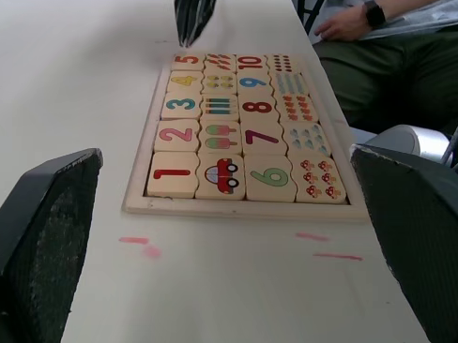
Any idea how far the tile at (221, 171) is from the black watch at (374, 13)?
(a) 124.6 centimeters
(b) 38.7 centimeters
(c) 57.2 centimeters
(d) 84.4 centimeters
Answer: (d)
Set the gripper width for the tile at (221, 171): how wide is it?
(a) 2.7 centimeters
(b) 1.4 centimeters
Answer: (a)
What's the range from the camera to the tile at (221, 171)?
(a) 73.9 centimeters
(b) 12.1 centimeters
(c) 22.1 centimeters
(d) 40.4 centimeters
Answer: (c)
